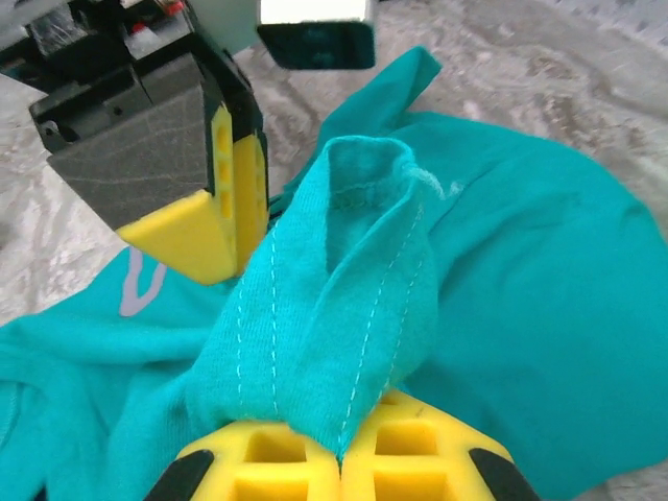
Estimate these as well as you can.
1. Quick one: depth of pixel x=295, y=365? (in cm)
6.8 cm
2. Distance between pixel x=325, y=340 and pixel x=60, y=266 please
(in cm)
29.3 cm
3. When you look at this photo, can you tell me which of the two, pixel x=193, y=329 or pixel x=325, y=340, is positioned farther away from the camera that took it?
pixel x=193, y=329
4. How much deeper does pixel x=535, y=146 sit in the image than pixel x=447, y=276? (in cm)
7.9 cm
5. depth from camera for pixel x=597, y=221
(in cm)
25.0 cm
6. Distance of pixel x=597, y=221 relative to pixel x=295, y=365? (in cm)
25.1 cm
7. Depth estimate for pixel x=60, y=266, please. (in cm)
28.8 cm
